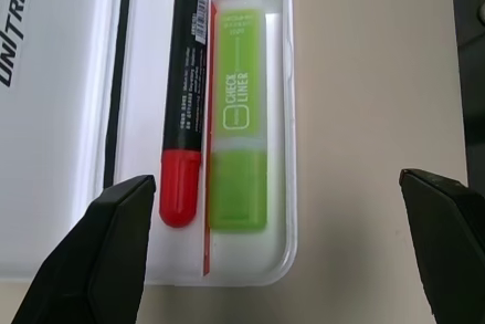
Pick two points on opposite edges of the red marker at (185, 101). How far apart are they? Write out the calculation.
Actual size ≈ 1.7 cm
Endpoints: (167, 100), (203, 102)
Size in the image = √((203 − 167)² + (102 − 100)²) = 36 px
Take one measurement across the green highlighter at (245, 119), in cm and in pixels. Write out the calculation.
Actual size ≈ 2.3 cm
Endpoints: (213, 119), (265, 119)
Size in the image = 265 − 213 = 52 px
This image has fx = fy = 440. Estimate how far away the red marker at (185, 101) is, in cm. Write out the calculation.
Distance = focal length × actual size ÷ size in the image = 440 × 1.7 ÷ 36 = 20.8 cm
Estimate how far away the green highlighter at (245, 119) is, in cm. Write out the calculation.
Distance = focal length × actual size ÷ size in the image = 440 × 2.3 ÷ 52 = 19.5 cm
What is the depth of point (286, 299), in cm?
18.3
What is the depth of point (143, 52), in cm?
22.0
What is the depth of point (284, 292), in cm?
18.4
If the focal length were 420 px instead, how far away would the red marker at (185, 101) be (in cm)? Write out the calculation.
Distance = focal length × actual size ÷ size in the image = 420 × 1.7 ÷ 36 = 19.8 cm
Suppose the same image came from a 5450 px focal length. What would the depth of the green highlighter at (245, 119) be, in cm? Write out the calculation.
Distance = focal length × actual size ÷ size in the image = 5450 × 2.3 ÷ 52 = 241.1 cm
